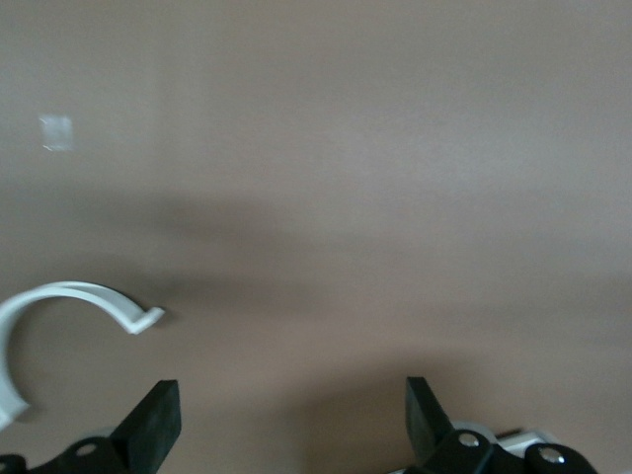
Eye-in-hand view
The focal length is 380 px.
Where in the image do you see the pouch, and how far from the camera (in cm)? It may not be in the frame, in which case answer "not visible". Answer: not visible
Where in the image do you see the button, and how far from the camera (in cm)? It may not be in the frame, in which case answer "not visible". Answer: not visible
For the log: distance between the spot at (463, 441) and the spot at (262, 148), in cm? Answer: 31.4
thin curved white plastic strip visible? Return a boolean. Answer: true
Depth reading at the spot at (53, 326), in cm? Answer: 38.0
